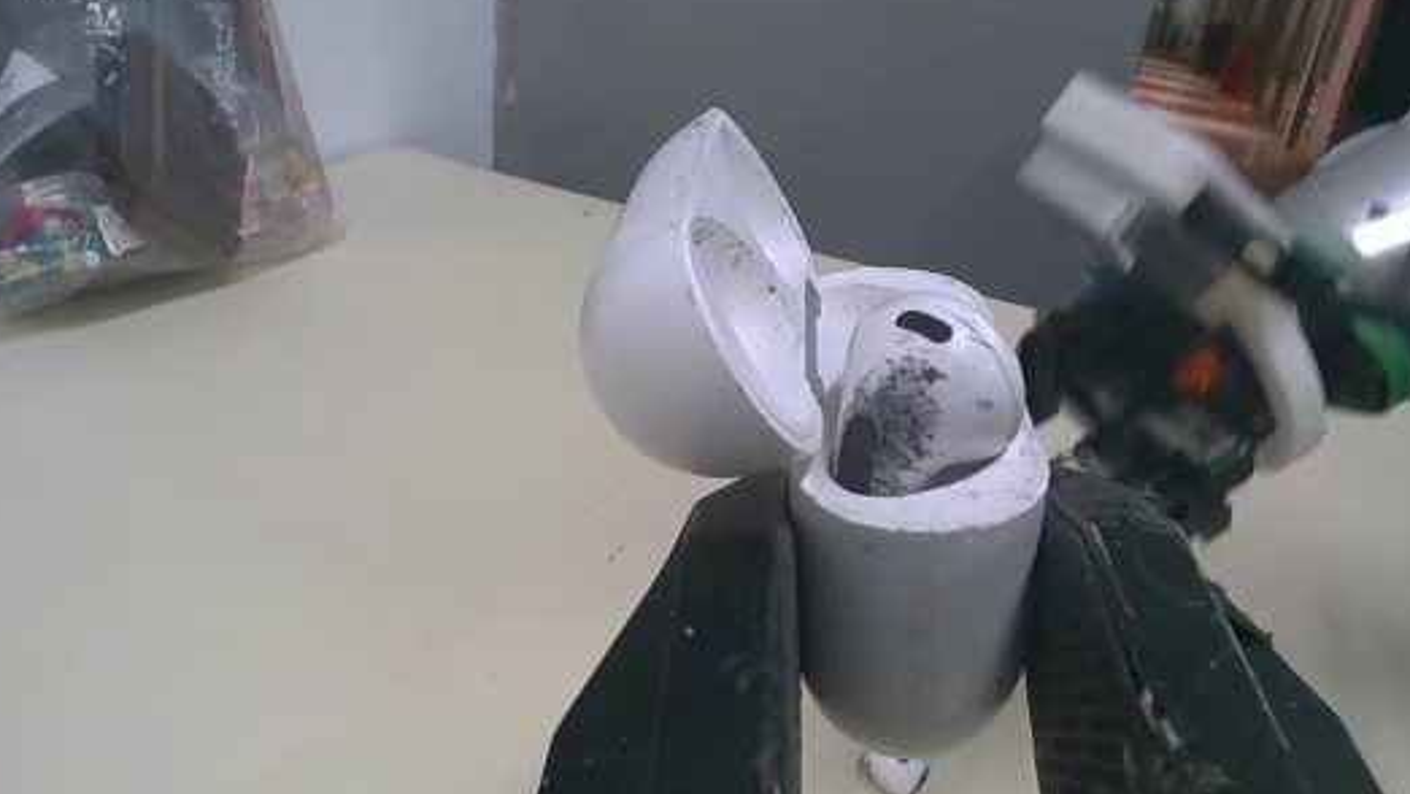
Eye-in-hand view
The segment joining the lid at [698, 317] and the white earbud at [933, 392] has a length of 0.8 inches.
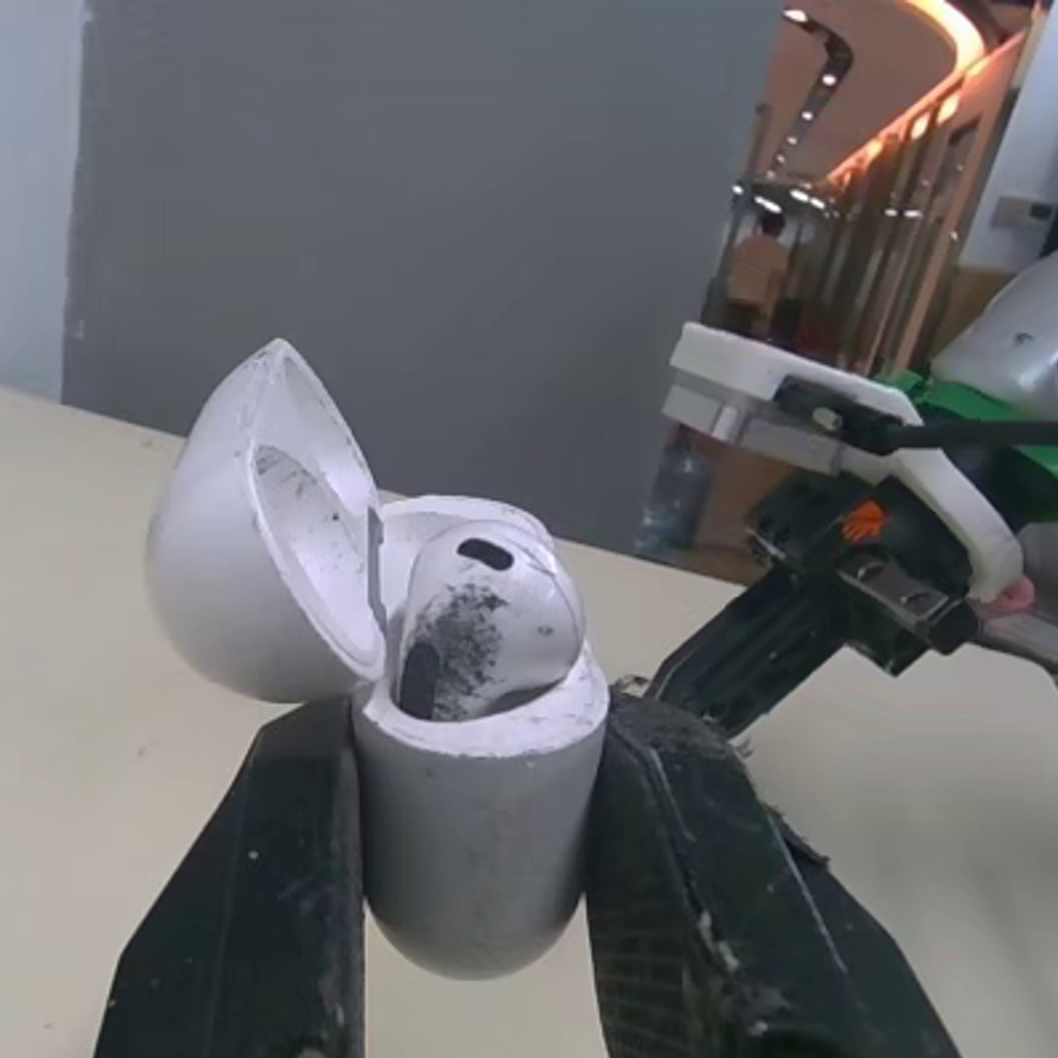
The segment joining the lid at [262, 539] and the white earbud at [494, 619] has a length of 0.7 inches.
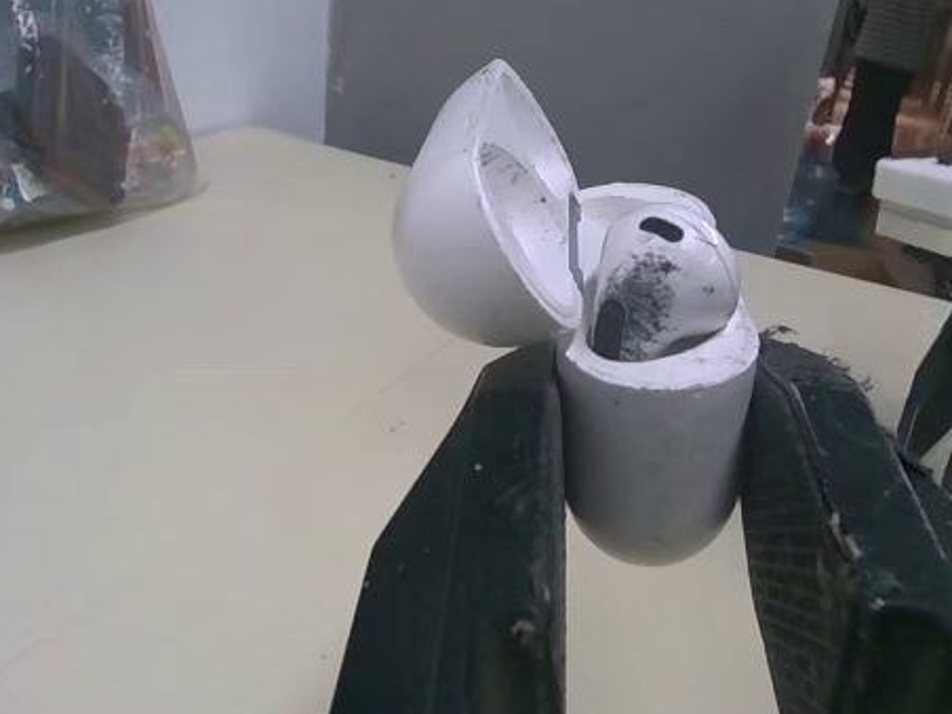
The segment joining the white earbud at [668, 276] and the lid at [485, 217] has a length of 0.7 inches.
